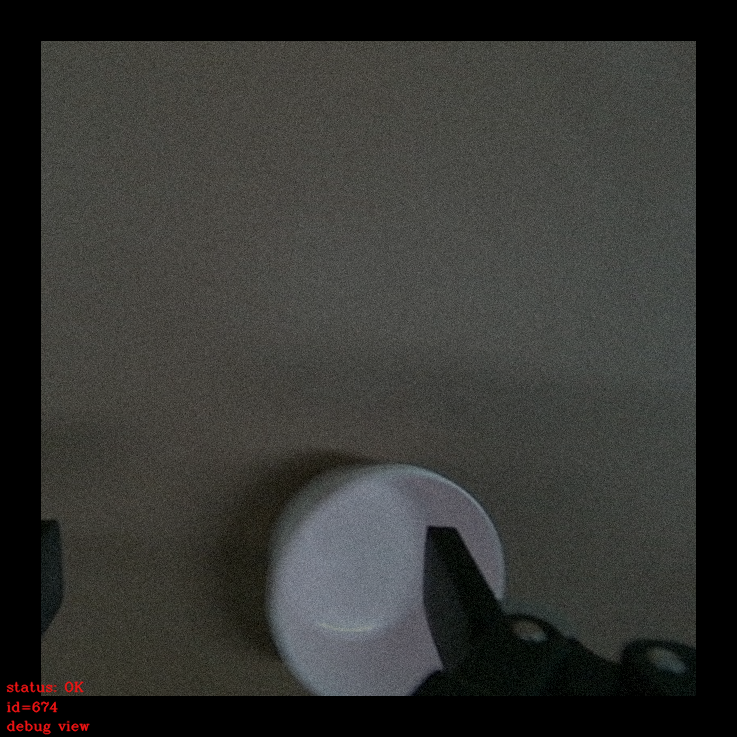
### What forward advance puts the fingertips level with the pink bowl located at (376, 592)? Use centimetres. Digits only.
15

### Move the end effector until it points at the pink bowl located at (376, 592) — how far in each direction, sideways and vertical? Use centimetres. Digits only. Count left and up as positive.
[-6, -9]

